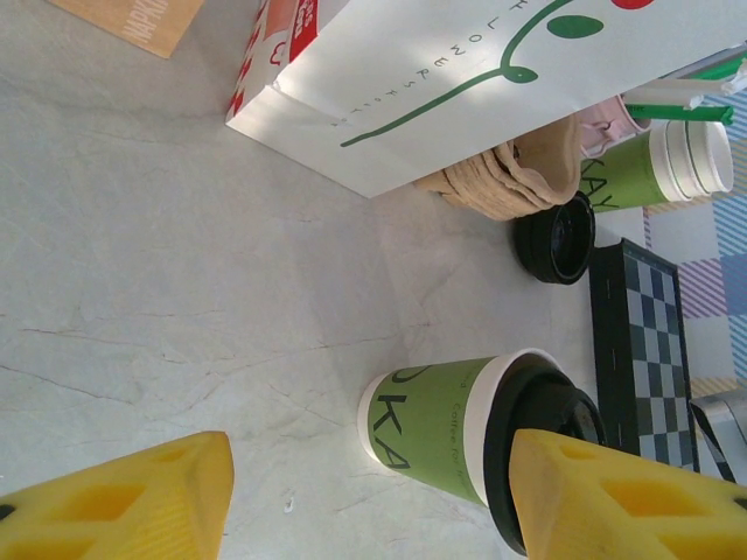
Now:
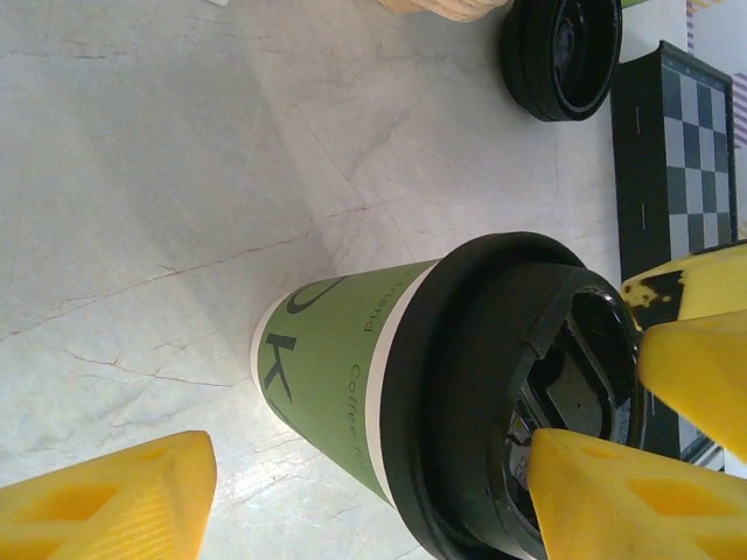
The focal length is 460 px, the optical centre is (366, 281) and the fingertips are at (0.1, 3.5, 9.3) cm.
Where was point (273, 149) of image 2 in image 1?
[383, 280]
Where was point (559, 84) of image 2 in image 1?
[554, 260]
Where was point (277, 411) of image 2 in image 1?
[376, 443]
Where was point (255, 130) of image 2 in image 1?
[374, 268]
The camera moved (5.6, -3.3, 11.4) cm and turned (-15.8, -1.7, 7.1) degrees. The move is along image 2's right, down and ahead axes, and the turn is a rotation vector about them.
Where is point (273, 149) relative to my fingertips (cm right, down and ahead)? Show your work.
Same point in image 1: (383, 280)
Lens distortion: small
Corrected for the turn = (383, 280) rotated by (15.8, 1.7, -7.1) degrees = (389, 147)
Disparity in x = 389 - 273 = 116 px
Pixels from centre = 389 - 366 = 23 px
Depth = (focal length · move right - pixels from centre · move ahead) / disparity = (460 · 5.6 - 23 · 11.4) / 116 = (2576 - 262.2) / 116 = 2313.8 / 116 = 19.9 cm
Right of the camera = (x - centre x) · depth / focal length = (273 - 366) · 19.9 / 460 = -4.0 cm
Down from the camera = (y - centre y) · depth / focal length = (149 - 281) · 19.9 / 460 = -5.7 cm
From the fingertips = (right, down, depth) - fingertips = (-4.0, -5.7, 19.9) - (0.1, 3.5, 9.3) = (-4.1, -9.2, 10.6) cm
Between the fingers? no
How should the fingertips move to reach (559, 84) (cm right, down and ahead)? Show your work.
Same point in image 1: (554, 260)
Lens distortion: small, but there's too little parallax to triangulate reliably
Depth ≈ 27.5 cm
Right of the camera ≈ 11.7 cm
Down from the camera ≈ -11.9 cm
From the fingertips = (right, down, depth) - fingertips = (11.7, -11.9, 27.5) - (0.1, 3.5, 9.3) = (11.6, -15.4, 18.2) cm
Between the fingers? no
